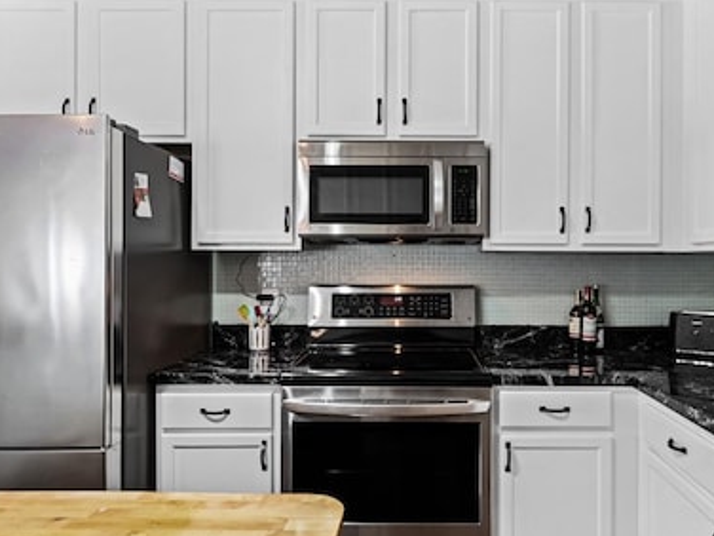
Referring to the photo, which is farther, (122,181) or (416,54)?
(416,54)

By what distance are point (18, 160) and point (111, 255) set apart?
39 cm

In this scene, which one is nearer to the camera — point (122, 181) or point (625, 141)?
point (122, 181)

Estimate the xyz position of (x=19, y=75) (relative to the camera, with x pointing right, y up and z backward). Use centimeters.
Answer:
(-131, 75, -315)

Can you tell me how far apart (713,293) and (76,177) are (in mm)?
2583

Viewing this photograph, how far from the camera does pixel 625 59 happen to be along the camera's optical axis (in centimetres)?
297

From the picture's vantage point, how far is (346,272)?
3.41 m

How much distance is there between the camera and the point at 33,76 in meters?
3.15

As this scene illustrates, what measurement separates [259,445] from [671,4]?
2.25 metres

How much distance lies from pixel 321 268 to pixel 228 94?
83cm

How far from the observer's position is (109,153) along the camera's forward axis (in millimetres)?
2396

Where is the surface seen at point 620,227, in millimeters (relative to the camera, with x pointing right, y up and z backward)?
(1025, 159, -3013)

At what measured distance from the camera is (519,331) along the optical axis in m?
3.37

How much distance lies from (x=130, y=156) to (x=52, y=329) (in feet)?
1.89

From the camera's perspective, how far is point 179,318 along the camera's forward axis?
9.89ft

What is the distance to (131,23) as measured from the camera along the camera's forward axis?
3103 millimetres

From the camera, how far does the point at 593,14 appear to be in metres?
2.98

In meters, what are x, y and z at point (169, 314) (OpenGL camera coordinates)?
(-0.67, -0.17, -2.91)

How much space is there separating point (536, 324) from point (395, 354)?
64 cm

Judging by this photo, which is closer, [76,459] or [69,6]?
[76,459]

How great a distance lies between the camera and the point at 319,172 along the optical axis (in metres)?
3.05
